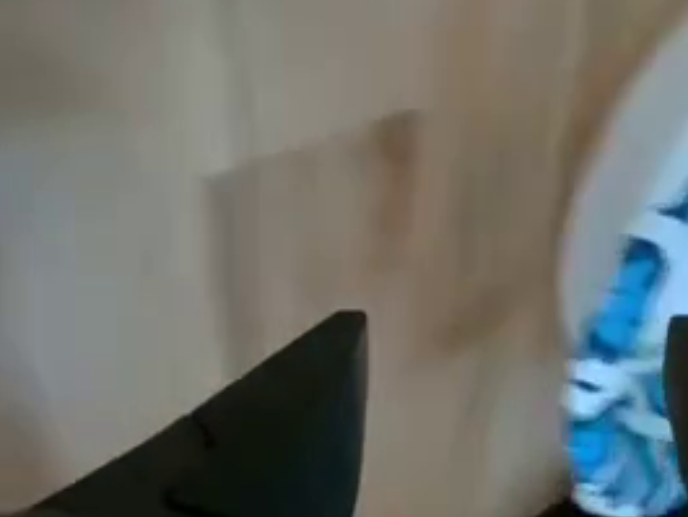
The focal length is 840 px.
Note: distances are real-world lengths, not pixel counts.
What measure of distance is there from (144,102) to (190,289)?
0.04m

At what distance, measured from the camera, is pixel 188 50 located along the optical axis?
0.13 metres

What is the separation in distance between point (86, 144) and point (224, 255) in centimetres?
3.6

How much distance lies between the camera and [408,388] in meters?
0.22

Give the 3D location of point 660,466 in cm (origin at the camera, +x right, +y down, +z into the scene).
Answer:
(8.3, 5.4, 21.4)

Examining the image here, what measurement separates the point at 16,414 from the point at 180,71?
0.07 metres

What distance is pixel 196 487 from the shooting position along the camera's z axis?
0.217 ft

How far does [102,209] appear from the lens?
0.455ft

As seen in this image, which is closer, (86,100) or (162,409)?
(86,100)

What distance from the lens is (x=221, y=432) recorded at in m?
0.07

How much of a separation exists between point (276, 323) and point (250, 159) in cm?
4.0

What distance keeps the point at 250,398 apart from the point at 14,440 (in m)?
0.09

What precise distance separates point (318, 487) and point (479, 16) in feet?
0.36

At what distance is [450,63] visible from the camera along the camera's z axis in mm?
165

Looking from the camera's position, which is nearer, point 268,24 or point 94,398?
point 268,24

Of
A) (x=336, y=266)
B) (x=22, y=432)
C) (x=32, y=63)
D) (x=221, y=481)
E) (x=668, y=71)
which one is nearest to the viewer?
(x=221, y=481)

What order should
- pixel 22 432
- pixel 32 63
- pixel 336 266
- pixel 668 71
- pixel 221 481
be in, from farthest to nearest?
1. pixel 668 71
2. pixel 336 266
3. pixel 22 432
4. pixel 32 63
5. pixel 221 481

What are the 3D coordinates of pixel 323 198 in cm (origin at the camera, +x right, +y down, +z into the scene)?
(-0.3, -1.2, 16.5)

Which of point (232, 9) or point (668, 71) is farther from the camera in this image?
point (668, 71)

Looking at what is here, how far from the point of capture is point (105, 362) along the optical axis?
0.511ft

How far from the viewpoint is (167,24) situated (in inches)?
5.00

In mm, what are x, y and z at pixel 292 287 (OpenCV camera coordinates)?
(-10, 6, 174)

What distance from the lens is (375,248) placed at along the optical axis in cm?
18.2
